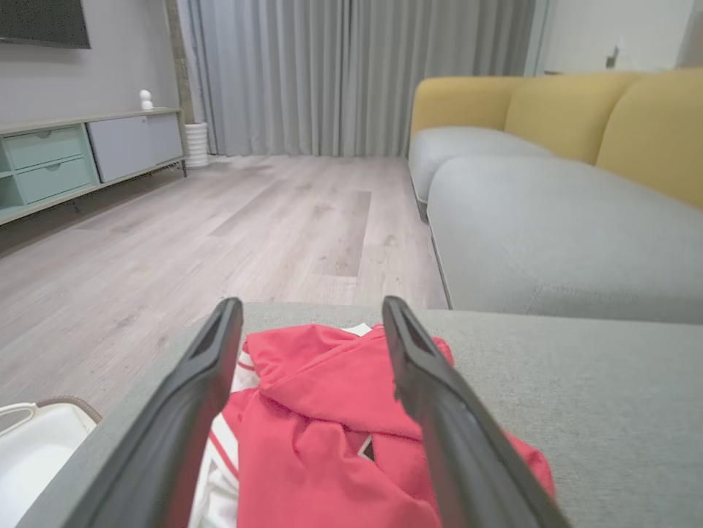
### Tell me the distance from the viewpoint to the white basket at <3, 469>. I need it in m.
0.456 m

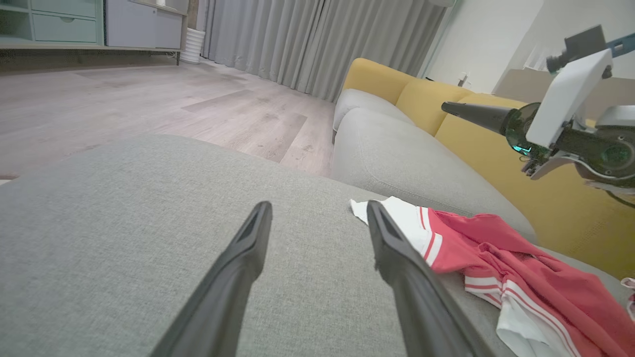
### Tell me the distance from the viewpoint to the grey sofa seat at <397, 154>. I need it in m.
0.770 m

